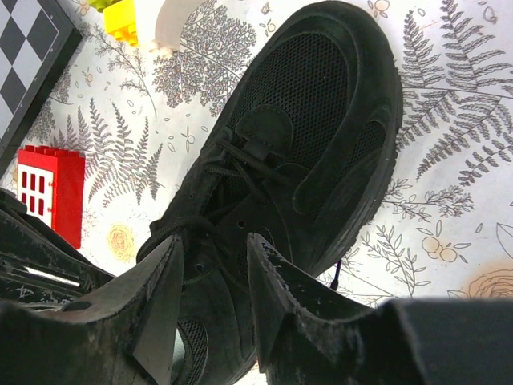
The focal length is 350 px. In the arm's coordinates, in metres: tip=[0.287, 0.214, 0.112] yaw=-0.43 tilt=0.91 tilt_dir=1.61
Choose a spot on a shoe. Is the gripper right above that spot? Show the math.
Shoe: at (287, 178)
Where the gripper would land: (243, 228)
Error right in the picture: about 0.020 m
Error up in the picture: about 0.024 m
Picture right, in the arm's axes = (cos(yaw), sin(yaw)) = (cos(-0.43), sin(-0.43)) = (0.909, -0.417)
Picture up, in the arm's axes = (-sin(yaw), cos(yaw)) = (0.417, 0.909)
Move = error right * picture right + error up * picture up = 0.020 * (0.909, -0.417) + 0.024 * (0.417, 0.909) = (0.028, 0.013) m
Target = tip + move = (0.287, 0.214) + (0.028, 0.013) = (0.315, 0.227) m
Length of the move = sqrt(0.028^2 + 0.013^2) = 0.031 m
Lined up (within 0.02 m)? 0.031 >= 0.02, so no
